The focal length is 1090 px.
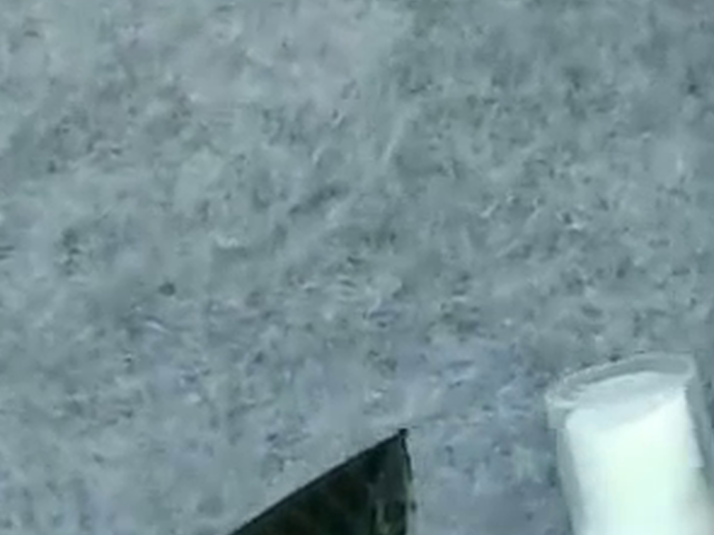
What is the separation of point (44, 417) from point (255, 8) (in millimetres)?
59

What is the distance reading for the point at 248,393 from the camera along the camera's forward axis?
13.9 centimetres

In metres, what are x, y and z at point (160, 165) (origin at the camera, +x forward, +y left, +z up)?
(0.136, 0.024, 0.012)

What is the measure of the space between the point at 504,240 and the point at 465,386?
0.019 m

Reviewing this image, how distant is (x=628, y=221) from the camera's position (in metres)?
0.127

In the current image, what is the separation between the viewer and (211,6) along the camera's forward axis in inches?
5.20

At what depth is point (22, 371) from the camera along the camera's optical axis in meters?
0.144

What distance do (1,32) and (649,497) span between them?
94 mm

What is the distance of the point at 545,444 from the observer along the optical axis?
0.438ft

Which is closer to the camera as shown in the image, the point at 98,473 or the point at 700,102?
the point at 700,102

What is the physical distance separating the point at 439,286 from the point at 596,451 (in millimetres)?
28

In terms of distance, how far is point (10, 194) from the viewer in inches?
5.52

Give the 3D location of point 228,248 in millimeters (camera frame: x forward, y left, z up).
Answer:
(136, 16, 2)

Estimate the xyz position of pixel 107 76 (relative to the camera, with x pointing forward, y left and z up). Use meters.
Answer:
(0.136, 0.030, 0.023)

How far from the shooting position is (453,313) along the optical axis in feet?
0.436

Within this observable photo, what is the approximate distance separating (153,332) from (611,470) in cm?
6.0

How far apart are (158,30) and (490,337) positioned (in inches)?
2.13

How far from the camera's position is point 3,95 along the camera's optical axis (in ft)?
0.454

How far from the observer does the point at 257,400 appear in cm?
13.9
